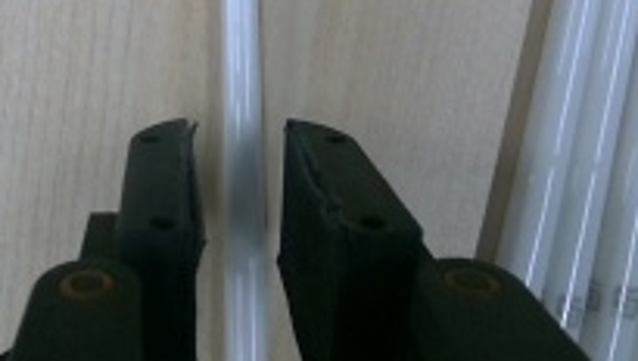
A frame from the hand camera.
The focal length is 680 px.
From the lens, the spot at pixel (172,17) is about 4.4 inches away.
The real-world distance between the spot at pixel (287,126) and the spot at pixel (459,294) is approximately 1.7 inches.
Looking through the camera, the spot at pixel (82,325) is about 2.4 inches away.
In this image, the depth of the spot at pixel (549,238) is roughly 4.9 inches.
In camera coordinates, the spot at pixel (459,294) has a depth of 2.8 inches.
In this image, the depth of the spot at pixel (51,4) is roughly 4.2 inches.
